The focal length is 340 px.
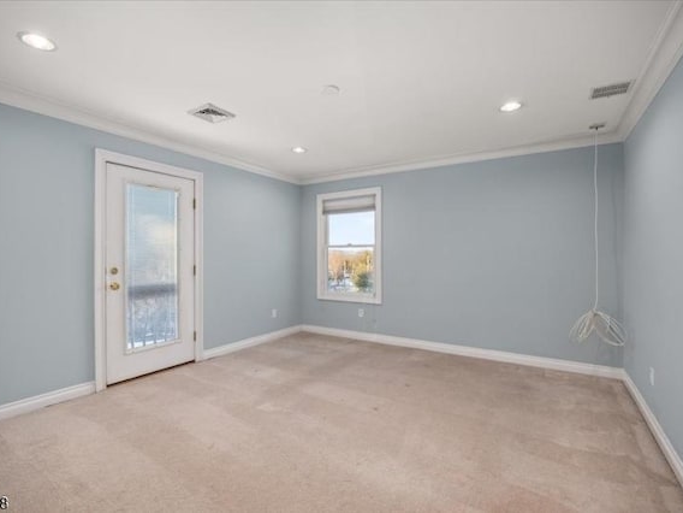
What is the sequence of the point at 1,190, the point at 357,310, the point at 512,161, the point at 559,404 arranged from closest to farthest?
the point at 1,190 < the point at 559,404 < the point at 512,161 < the point at 357,310

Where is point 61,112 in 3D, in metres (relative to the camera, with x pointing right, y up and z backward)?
(-2.41, 1.24, -2.87)

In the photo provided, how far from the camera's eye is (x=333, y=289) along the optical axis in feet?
18.1

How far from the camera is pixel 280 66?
2.31 meters

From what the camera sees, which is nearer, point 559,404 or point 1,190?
point 1,190

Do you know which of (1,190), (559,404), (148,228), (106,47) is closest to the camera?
(106,47)

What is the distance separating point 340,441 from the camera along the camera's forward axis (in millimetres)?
2353

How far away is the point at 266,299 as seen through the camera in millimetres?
5045

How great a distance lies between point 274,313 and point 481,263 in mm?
2986

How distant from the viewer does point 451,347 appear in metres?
4.52

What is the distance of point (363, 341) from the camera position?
5.09 metres

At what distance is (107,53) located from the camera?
6.95ft

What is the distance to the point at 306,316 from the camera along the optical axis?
18.7ft

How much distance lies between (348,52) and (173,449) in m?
2.77

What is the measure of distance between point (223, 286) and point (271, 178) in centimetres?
179

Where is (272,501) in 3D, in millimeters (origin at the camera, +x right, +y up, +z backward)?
(-361, -1267, -1769)

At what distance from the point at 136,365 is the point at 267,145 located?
2.76m

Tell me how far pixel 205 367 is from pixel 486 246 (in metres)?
3.64

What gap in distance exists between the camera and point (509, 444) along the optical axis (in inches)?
92.7

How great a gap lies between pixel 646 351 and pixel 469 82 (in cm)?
251

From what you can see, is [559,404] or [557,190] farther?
[557,190]

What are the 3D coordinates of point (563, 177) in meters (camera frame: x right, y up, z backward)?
(2.46, 0.88, -3.93)

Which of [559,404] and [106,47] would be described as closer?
[106,47]
